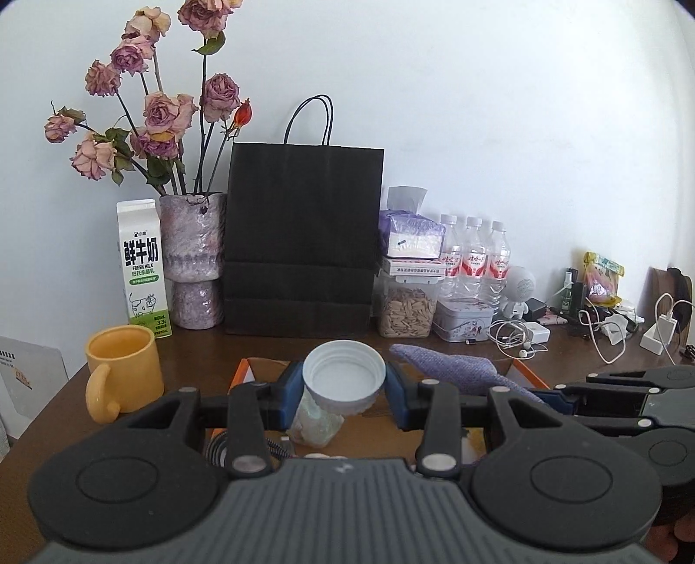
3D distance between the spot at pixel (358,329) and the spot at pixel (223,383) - 25.5 centimetres.
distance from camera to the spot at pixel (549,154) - 62.9 centimetres.
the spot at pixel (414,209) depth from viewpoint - 51.7 centimetres.
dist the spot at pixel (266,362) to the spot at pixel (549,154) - 77.1 centimetres.
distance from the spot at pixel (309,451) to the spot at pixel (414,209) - 39.9 centimetres.
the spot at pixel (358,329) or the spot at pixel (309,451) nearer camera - The spot at pixel (309,451).
